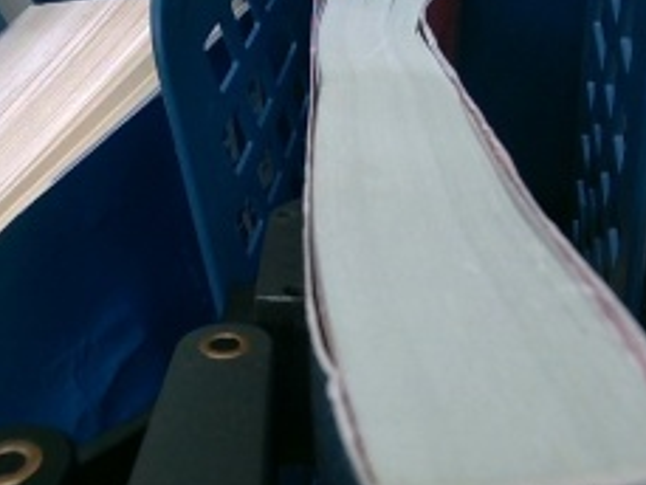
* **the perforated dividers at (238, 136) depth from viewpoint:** 14 centimetres.
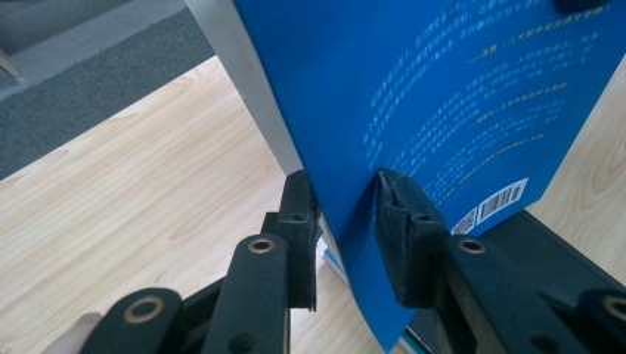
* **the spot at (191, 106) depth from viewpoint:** 40 centimetres.
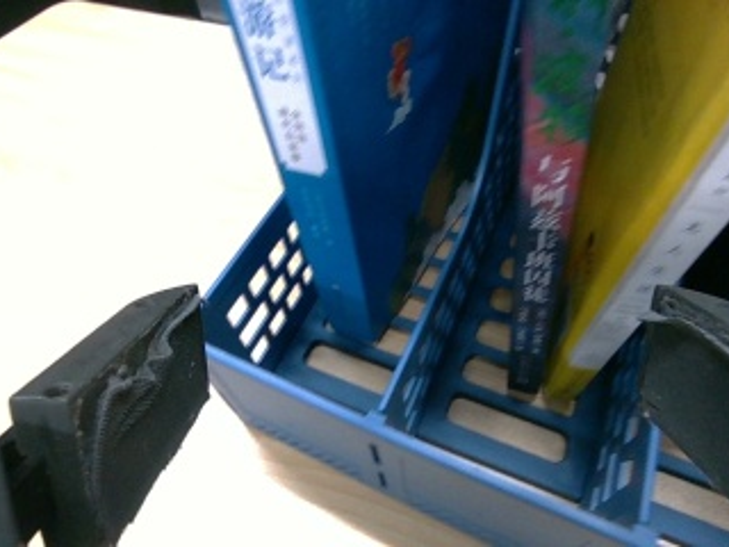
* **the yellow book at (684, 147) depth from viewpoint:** 12 centimetres.
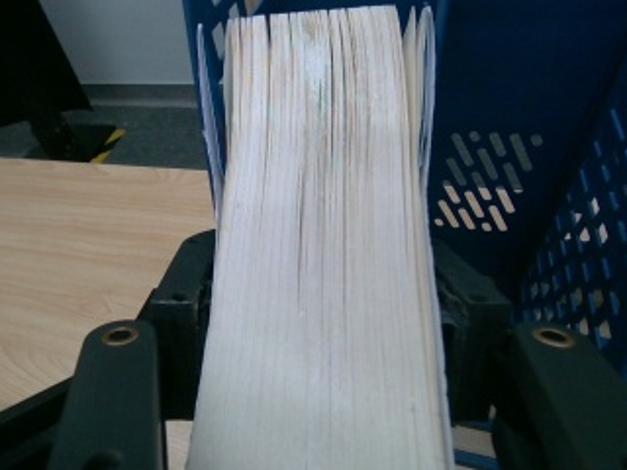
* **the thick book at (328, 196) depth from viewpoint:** 9 centimetres.
